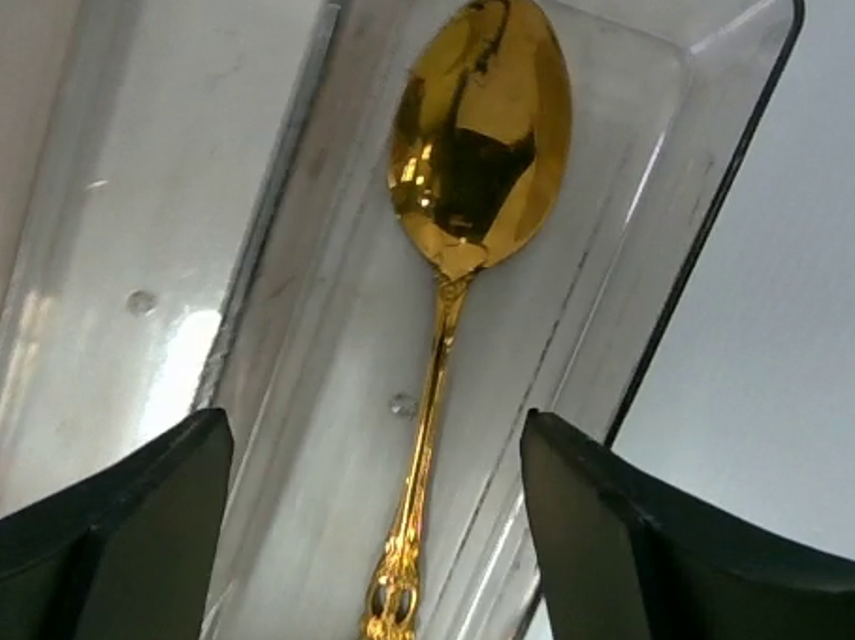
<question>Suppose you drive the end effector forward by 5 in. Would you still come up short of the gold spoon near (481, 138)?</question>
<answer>No</answer>
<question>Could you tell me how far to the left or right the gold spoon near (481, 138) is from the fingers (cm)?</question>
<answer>2.3 cm right</answer>
